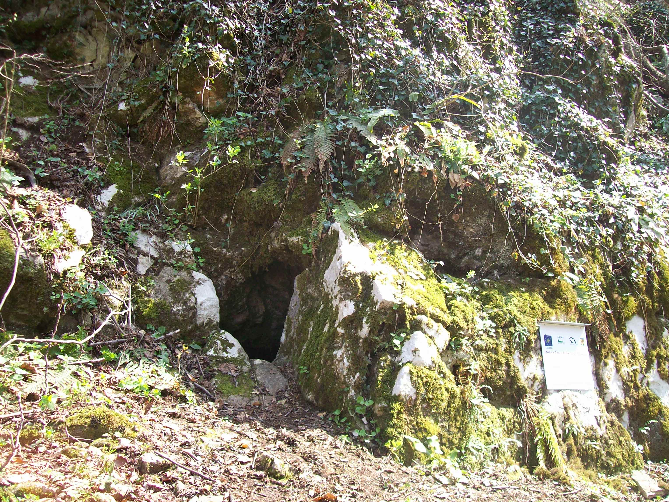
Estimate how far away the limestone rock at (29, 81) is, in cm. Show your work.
Edges: (17, 80), (38, 82)
Physical span ≈ 18.1 cm
Span in pixels = √((38 − 17)² + (82 − 80)²) = 21 px
Focal length ≈ 700 px
Distance from the camera = focal length × physical span / span in pixels = 700 × 18.1 / 21 = 603.3 cm
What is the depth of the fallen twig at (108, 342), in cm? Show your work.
Edges: (89, 343), (132, 338)
Physical span ≈ 30.3 cm
Span in pixels = √((132 − 89)² + (343 − 338)²) = 43 px
Distance from the camera = focal length × physical span / span in pixels = 700 × 30.3 / 43 = 493.3 cm
